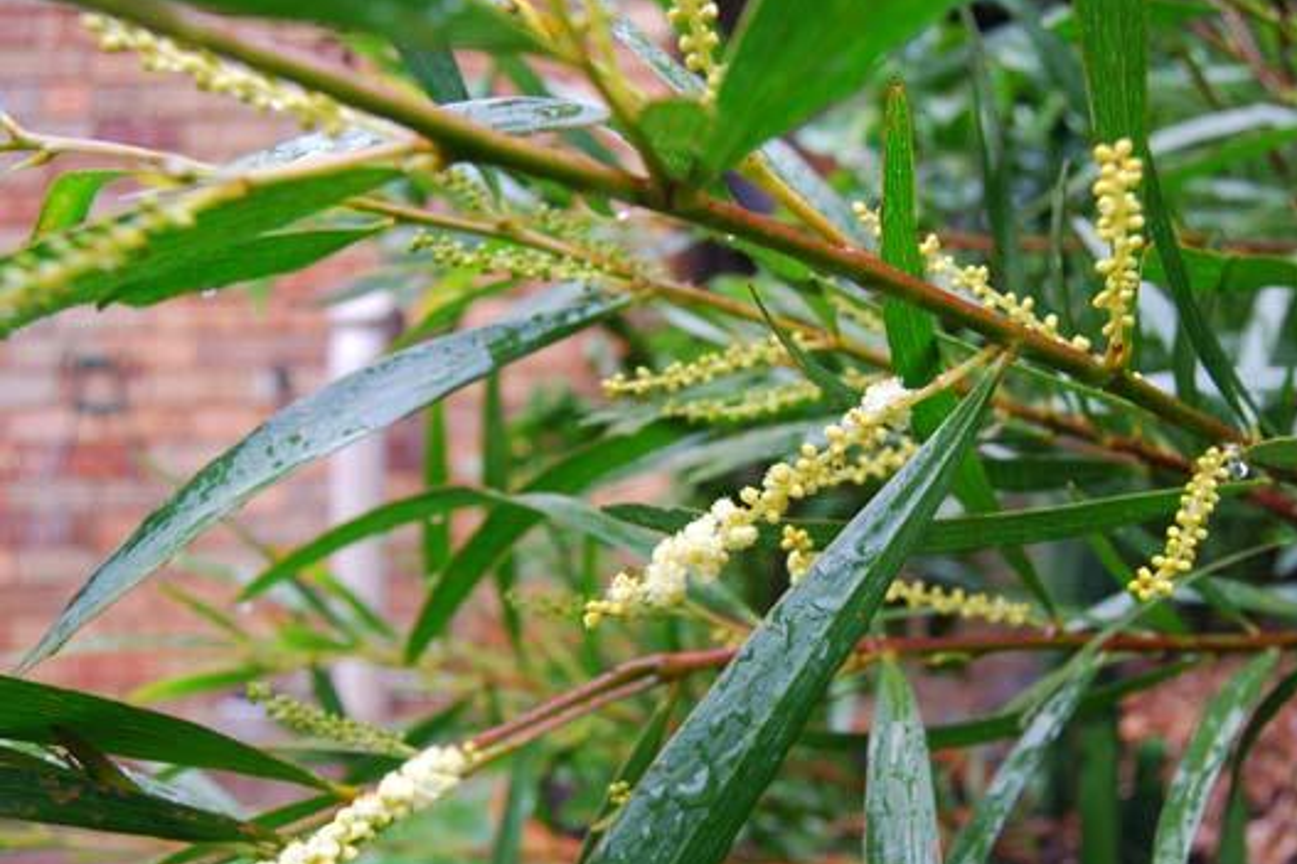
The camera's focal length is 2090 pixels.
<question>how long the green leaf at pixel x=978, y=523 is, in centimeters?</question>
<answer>11.3cm.</answer>
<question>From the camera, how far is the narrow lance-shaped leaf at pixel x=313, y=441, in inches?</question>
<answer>15.1in.</answer>
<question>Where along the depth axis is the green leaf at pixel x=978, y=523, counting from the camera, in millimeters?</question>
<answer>368mm.</answer>
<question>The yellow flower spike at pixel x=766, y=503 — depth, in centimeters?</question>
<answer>31.6cm.</answer>
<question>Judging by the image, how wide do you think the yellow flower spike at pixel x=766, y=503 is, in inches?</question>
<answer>0.3in.</answer>
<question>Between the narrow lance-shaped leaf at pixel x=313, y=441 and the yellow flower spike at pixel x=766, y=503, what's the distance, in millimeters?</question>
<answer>108mm.</answer>
